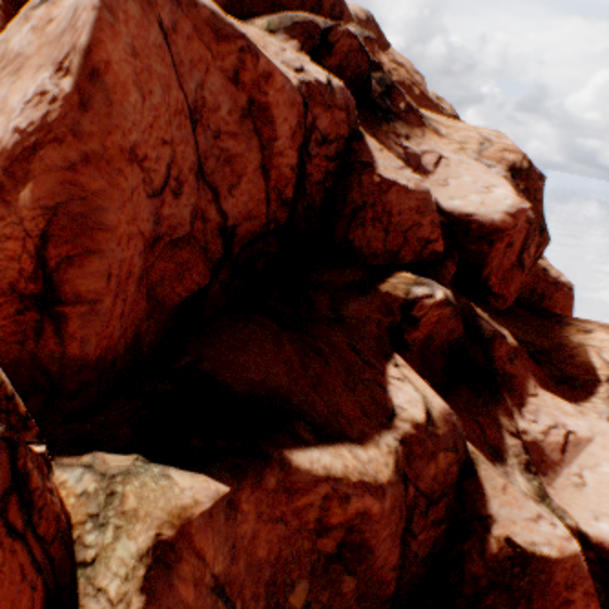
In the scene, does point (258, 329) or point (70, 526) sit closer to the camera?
point (70, 526)

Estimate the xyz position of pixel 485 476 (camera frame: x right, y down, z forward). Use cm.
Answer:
(622, 609, 2116)

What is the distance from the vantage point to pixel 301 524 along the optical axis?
47.4ft

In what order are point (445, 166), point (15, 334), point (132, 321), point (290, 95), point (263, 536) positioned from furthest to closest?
point (445, 166), point (290, 95), point (132, 321), point (15, 334), point (263, 536)

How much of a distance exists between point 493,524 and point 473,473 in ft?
5.87

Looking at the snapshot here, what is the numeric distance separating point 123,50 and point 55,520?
1223 cm

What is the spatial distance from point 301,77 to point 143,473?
1980 centimetres

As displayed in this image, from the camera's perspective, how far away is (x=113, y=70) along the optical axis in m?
15.2

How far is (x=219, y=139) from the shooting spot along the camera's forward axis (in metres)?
21.4

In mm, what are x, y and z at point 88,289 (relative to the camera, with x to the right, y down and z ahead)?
(-5531, -394, 14326)

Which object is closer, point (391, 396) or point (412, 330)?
point (391, 396)

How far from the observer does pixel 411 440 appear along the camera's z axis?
19285 millimetres

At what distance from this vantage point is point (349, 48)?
31799mm

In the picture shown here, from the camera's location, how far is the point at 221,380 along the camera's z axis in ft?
55.1

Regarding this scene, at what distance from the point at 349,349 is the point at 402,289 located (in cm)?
404

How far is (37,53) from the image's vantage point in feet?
52.3

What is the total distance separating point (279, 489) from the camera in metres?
13.7

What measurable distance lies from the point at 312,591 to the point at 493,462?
10174 mm

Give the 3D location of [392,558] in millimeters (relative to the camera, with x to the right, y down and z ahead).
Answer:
(2600, 7695, 17610)

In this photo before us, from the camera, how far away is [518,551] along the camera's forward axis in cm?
1950

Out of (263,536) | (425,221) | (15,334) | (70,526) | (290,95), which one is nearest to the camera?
(70,526)

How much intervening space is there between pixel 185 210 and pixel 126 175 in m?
4.03

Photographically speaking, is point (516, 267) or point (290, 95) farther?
point (516, 267)
